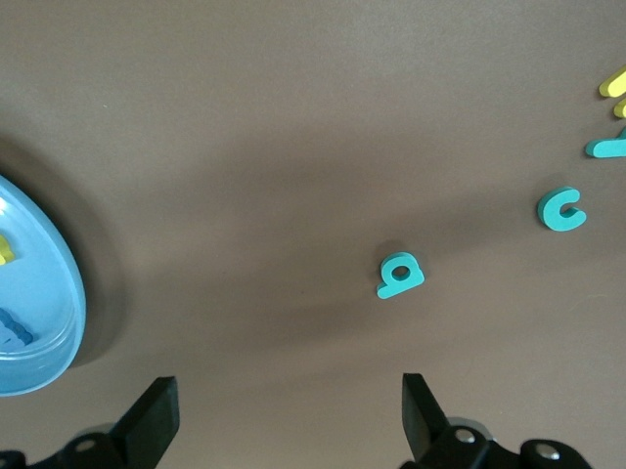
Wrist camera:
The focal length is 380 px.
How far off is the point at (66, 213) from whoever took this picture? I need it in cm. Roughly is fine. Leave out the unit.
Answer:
25
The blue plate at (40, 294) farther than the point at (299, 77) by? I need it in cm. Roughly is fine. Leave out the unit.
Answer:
7
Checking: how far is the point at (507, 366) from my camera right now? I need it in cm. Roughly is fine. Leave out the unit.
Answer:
27
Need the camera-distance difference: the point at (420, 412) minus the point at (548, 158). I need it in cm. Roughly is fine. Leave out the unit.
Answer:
-9
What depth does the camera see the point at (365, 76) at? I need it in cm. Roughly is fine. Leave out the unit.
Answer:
20
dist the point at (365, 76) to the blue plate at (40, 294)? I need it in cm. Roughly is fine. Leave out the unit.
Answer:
27
